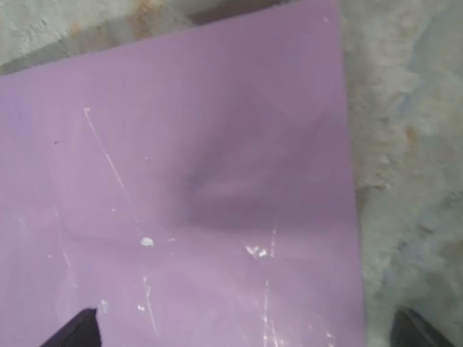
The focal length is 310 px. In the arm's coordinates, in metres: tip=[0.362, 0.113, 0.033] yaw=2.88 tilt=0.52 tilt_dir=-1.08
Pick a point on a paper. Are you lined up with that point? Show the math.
Paper: pixel (133, 181)
Going straight down, the gripper lands at: (264, 293)
Error right in the picture ~ -0.057 m
Error up in the picture ~ 0.034 m
Picture right, in the arm's axes = (cos(yaw), sin(yaw)) = (cos(2.88), sin(2.88)) = (-0.966, 0.259)
Picture up, in the arm's axes = (-sin(yaw), cos(yaw)) = (-0.259, -0.966)
Move = error right * picture right + error up * picture up = -0.057 * (-0.966, 0.259) + 0.034 * (-0.259, -0.966) = (0.046, -0.048) m
Goal = tip + move = (0.362, 0.113) + (0.046, -0.048) = (0.408, 0.065) m
Length of the move = sqrt(0.046**2 + (-0.048)**2) = 0.066 m
Lined up (within 0.02 m)? 0.066 >= 0.02, so no
